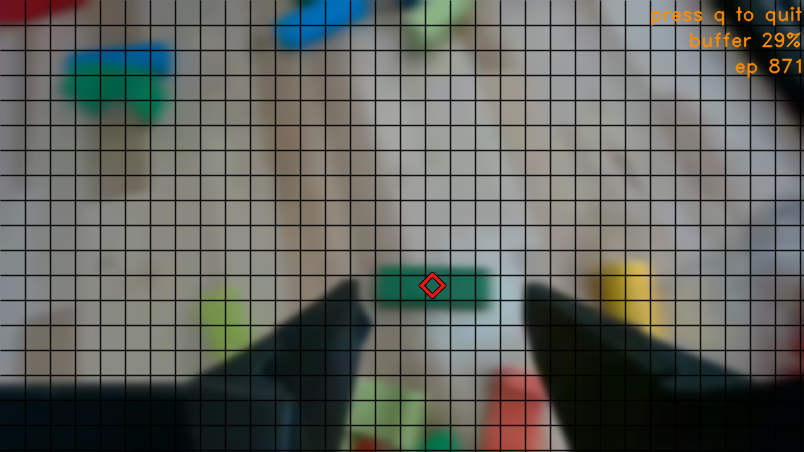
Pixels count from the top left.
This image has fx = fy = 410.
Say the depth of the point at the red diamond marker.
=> 25.7 centimeters
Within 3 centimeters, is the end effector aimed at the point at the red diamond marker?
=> no
